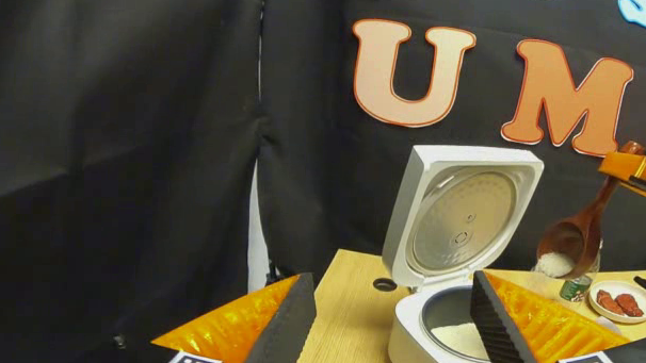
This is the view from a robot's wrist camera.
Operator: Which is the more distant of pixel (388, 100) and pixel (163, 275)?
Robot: Pixel (388, 100)
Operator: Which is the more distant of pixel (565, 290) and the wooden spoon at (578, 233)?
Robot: Pixel (565, 290)
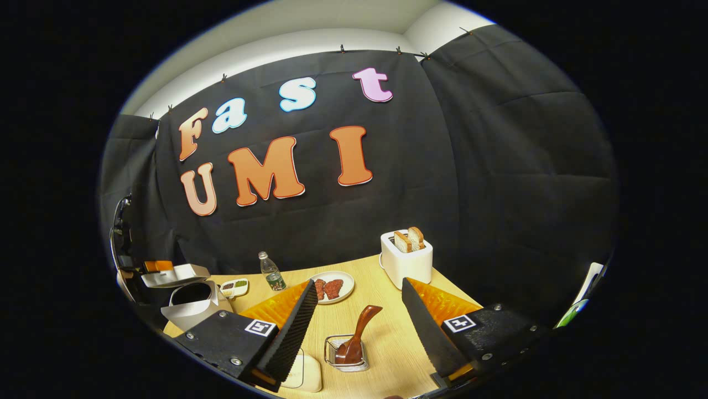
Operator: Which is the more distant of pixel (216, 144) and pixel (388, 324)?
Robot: Pixel (216, 144)
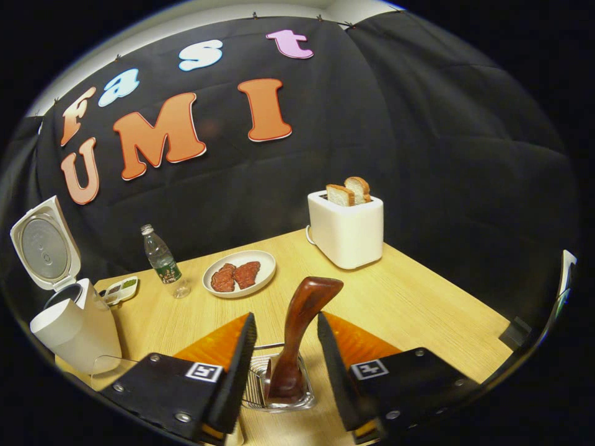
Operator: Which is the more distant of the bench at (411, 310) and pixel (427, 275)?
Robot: Pixel (427, 275)
